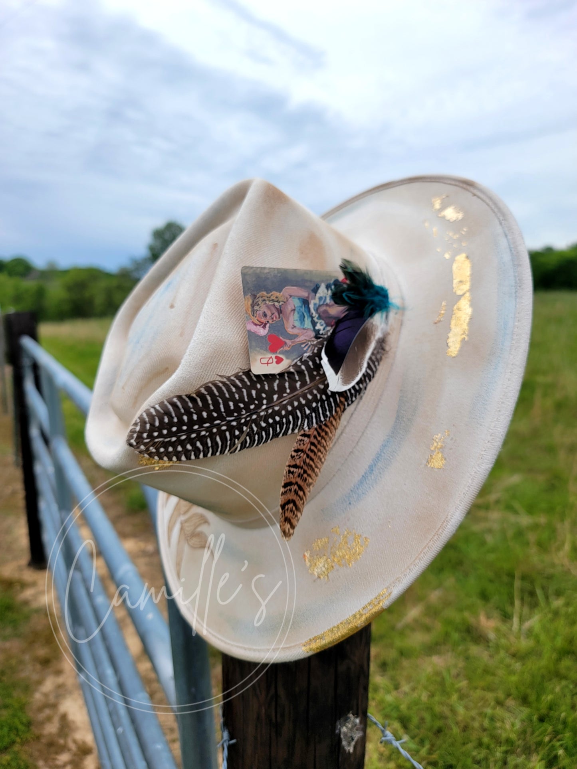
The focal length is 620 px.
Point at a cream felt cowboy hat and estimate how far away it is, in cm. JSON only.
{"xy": [375, 437], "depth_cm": 44.0}
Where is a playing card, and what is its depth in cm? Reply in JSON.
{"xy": [286, 314], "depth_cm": 39.2}
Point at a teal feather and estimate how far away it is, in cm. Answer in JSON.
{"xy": [361, 291], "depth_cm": 41.9}
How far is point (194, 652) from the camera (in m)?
0.44
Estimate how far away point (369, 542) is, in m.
0.41
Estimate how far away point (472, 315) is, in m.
0.43
